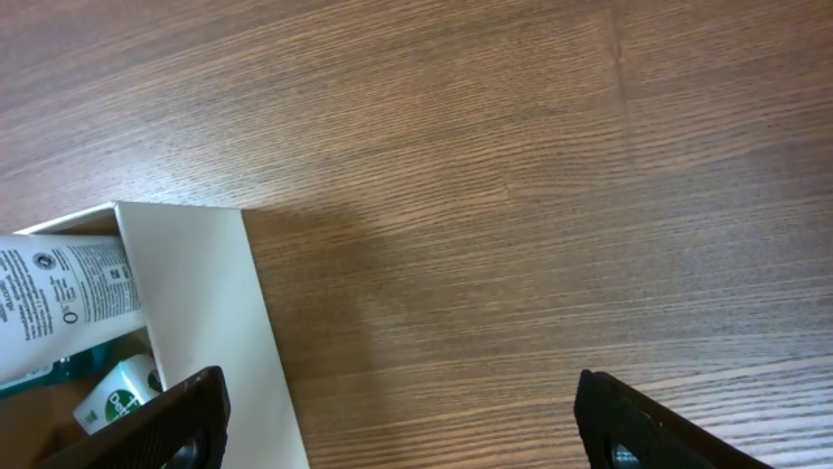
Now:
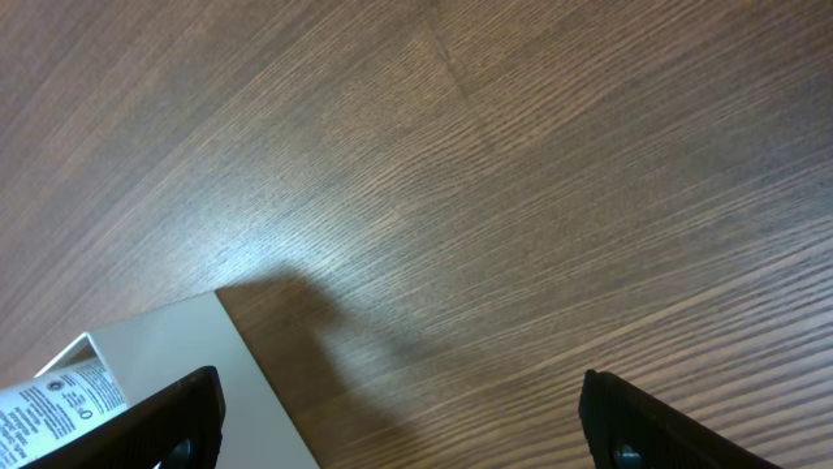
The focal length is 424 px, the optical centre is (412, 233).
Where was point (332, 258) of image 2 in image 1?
[411, 217]
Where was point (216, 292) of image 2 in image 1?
[243, 212]
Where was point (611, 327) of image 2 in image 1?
[689, 372]
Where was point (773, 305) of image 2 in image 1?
out of view
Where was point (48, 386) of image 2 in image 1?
[35, 258]
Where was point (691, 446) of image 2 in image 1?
on the gripper
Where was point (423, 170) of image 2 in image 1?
[552, 157]
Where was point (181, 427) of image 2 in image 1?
on the gripper
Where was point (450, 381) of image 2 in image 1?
[502, 386]
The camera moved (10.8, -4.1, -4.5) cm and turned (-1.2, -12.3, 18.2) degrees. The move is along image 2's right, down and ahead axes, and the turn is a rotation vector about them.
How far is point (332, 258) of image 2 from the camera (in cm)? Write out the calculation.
Match in image 1: (411, 217)
Lens distortion: small
Corrected for the turn = (411, 217) rotated by (1.2, 12.3, -18.2) degrees = (495, 194)
Shift in x = 495 - 332 = 163 px
Pixels from centre = 495 - 412 = 83 px
Depth = (focal length * move right - pixels from centre * move ahead) / shift = (424 * 10.8 - 83 * (-4.5)) / 163 = (4579.2 - (-373.5)) / 163 = 4952.7 / 163 = 30.4 cm
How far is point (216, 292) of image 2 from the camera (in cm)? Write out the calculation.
Match in image 1: (243, 212)
Lens distortion: small
Corrected for the turn = (243, 212) rotated by (1.2, 12.3, -18.2) degrees = (341, 242)
Shift in x = 341 - 216 = 125 px
Pixels from centre = 341 - 412 = -71 px
Depth = (focal length * move right - pixels from centre * move ahead) / shift = (424 * 10.8 - (-71) * (-4.5)) / 125 = (4579.2 - 319.5) / 125 = 4259.7 / 125 = 34.1 cm
